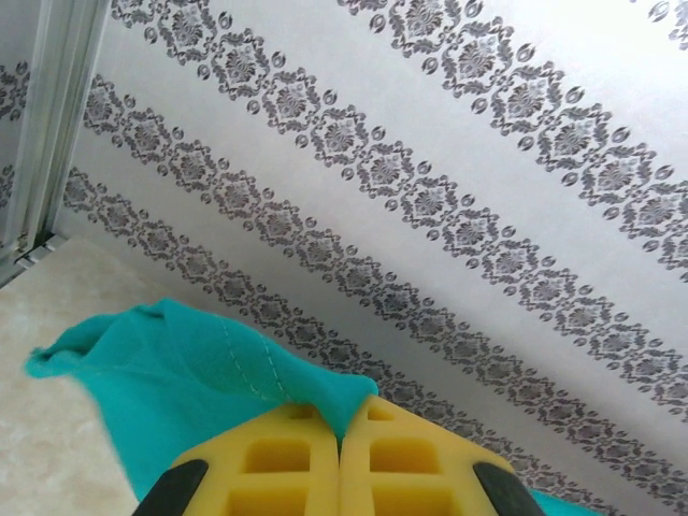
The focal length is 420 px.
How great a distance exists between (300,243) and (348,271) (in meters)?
0.070

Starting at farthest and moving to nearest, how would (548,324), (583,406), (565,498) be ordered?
1. (565,498)
2. (583,406)
3. (548,324)

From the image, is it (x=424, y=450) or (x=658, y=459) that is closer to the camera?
(x=424, y=450)

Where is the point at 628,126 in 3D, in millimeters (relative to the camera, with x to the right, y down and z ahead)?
(267, -124, 383)

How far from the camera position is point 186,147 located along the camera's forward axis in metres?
0.481

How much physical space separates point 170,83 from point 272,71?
0.115m

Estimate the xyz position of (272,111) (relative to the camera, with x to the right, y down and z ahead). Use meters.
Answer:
(-0.067, -0.157, 0.440)

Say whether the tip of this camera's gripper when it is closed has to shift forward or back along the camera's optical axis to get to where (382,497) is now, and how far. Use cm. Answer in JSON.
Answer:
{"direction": "back", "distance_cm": 3.6}

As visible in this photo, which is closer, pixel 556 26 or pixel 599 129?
pixel 556 26

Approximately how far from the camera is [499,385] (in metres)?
0.595

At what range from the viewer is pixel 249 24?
15.61 inches

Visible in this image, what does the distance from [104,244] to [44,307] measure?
121 mm

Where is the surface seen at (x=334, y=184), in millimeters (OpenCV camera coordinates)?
(-2, -86, 473)

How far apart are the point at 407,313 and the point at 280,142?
0.880 ft

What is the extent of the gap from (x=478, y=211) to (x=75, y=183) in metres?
0.498

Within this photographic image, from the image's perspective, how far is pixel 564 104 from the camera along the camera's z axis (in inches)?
15.13

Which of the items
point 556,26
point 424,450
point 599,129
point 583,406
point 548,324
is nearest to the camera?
point 424,450

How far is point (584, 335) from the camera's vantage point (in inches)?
20.52

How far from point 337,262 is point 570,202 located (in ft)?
0.877

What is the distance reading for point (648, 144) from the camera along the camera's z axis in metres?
0.389

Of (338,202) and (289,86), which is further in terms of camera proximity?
(338,202)

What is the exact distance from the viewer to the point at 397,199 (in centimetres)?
46.9

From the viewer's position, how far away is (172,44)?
420 mm

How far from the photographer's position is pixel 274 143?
459mm

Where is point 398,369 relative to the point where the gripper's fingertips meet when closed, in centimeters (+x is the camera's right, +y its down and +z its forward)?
(8.8, 12.2, 52.1)

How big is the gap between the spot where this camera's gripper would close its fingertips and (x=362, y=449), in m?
0.027

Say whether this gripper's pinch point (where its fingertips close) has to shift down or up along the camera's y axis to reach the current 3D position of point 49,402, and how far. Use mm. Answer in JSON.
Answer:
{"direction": "down", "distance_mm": 114}
